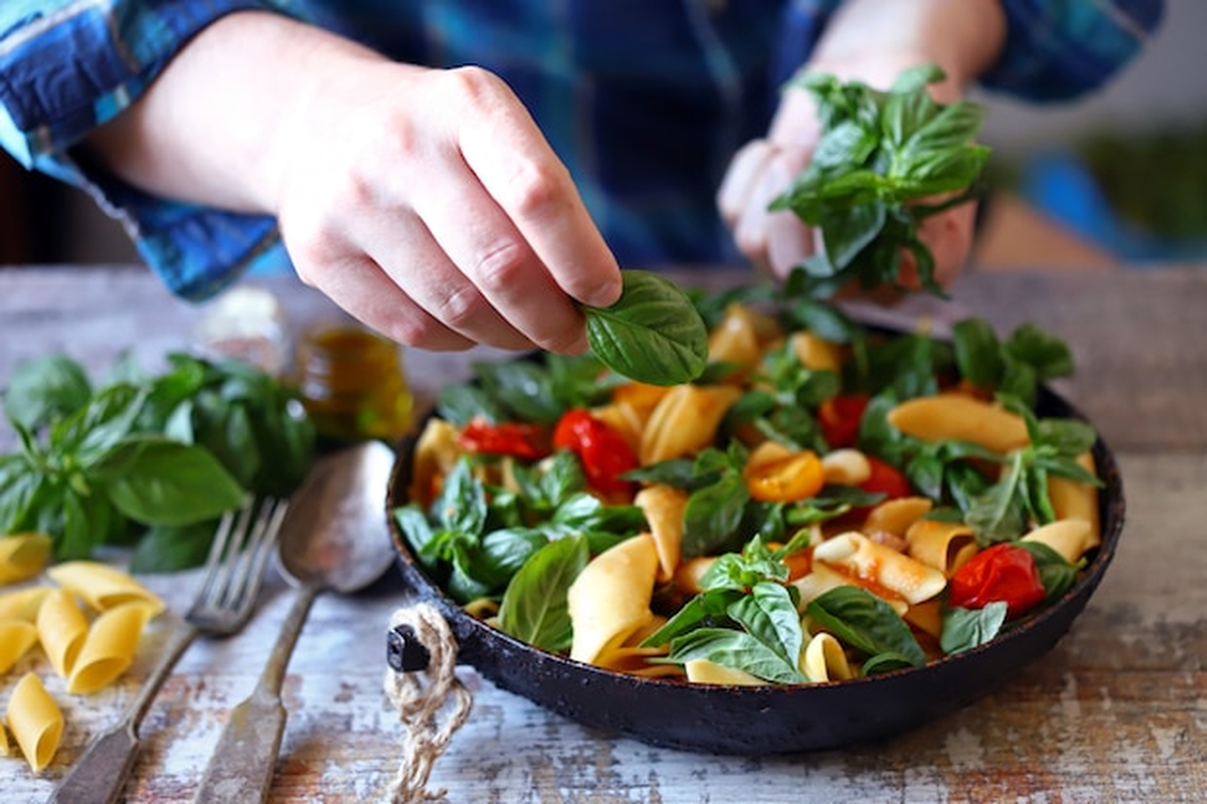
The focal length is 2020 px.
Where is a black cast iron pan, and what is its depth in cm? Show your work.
Location: (762, 706)
Edges: (392, 660), (1069, 625)
Span in pixels = sqrt((1069 - 392)**2 + (660 - 625)**2) = 678 px
Physical span ~ 23.1 cm
Depth = focal length * physical span / span in pixels = 2020 * 23.1 / 678 = 68.8 cm
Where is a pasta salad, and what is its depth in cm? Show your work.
Location: (762, 496)
Edges: (392, 513), (1098, 484)
Span in pixels = sqrt((1098 - 392)**2 + (513 - 484)**2) = 707 px
Physical span ~ 26.8 cm
Depth = focal length * physical span / span in pixels = 2020 * 26.8 / 707 = 76.6 cm
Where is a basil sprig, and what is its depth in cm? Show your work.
Location: (882, 176)
Edges: (826, 295), (932, 66)
Span in pixels = sqrt((932 - 826)**2 + (295 - 66)**2) = 252 px
Physical span ~ 9.8 cm
Depth = focal length * physical span / span in pixels = 2020 * 9.8 / 252 = 78.6 cm
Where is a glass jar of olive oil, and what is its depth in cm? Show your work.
Location: (353, 384)
Edges: (309, 330), (396, 438)
Span in pixels = sqrt((396 - 309)**2 + (438 - 330)**2) = 139 px
Physical span ~ 6.3 cm
Depth = focal length * physical span / span in pixels = 2020 * 6.3 / 139 = 91.6 cm
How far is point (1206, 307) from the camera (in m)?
1.033
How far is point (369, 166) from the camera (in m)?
0.668
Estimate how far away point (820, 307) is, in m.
0.866
